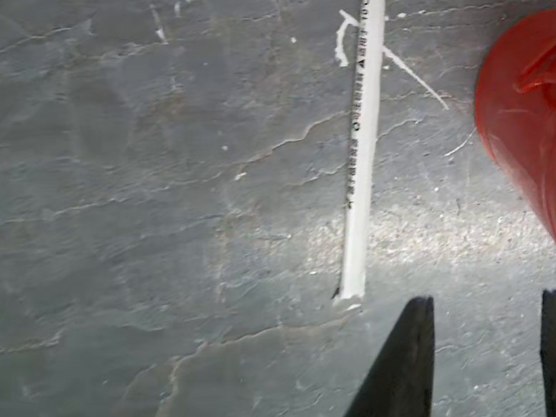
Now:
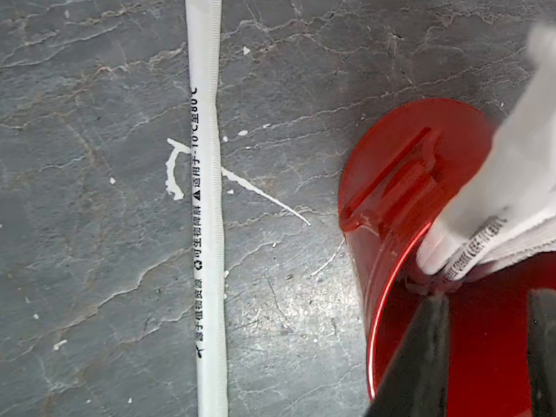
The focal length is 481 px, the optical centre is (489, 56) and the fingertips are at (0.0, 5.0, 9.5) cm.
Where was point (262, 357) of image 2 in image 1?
[396, 221]
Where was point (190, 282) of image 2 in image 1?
[346, 142]
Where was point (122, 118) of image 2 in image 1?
out of view
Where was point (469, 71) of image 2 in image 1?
out of view
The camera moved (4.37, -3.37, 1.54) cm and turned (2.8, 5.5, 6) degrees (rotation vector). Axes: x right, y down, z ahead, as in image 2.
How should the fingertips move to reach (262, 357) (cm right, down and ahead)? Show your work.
In image 1: (396, 221)
Lens distortion: small
Without the rotation = (396, 221) rotated by (-2.8, -5.5, -6) degrees = (365, 263)
Disparity in x = 365 - 262 = 103 px
Pixels from centre = 365 - 489 = -124 px
Depth = (focal length × move right - pixels from centre × move ahead) / disparity = (481 × 4.37 - (-124) × 1.54) / 103 = (2101.97 - (-190.96)) / 103 = 2292.93 / 103 = 22.3 cm
Right of the camera ≈ -10.5 cm
Down from the camera ≈ 13.1 cm
From the fingertips = (right, down, depth) - fingertips = (-10.5, 13.1, 22.3) - (0.0, 5.0, 9.5) = (-10.5, 8.1, 12.8) cm
Is that point where the fingertips would close? no
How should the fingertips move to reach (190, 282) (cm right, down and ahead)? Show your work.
In image 1: (346, 142)
Lens distortion: small
Without the rotation = (346, 142) rotated by (-2.8, -5.5, -6) degrees = (304, 187)
Disparity in x = 304 - 190 = 114 px
Pixels from centre = 304 - 489 = -185 px
Depth = (focal length × move right - pixels from centre × move ahead) / disparity = (481 × 4.37 - (-185) × 1.54) / 114 = (2101.97 - (-284.9)) / 114 = 2386.87 / 114 = 20.9 cm
Right of the camera ≈ -13.0 cm
Down from the camera ≈ 9.2 cm
From the fingertips = (right, down, depth) - fingertips = (-13.0, 9.2, 20.9) - (0.0, 5.0, 9.5) = (-13.0, 4.2, 11.4) cm
Is that point where the fingertips would close? no
